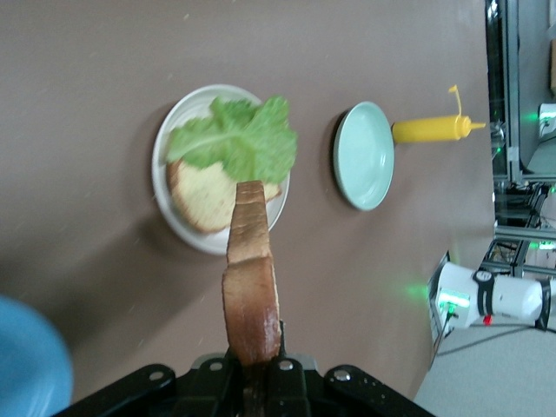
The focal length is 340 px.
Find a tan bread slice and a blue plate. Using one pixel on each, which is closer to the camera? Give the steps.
Tan bread slice: at (203, 193), depth ≈ 40.4 cm
Blue plate: at (363, 145), depth ≈ 67.0 cm
Depths: 40.4 < 67.0
Answer: tan bread slice
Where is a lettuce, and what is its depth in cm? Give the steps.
Position in the image: (248, 136)
Edges: (231, 101), (231, 177)
Size in pixels = 177 - 101 = 76 px
Actual size ≈ 9.5 cm
Depth = focal length * actual size / size in pixels = 340 * 9.5 / 76 = 42.5 cm
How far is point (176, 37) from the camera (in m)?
0.38
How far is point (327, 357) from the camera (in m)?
0.63
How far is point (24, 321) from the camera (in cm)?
27.5
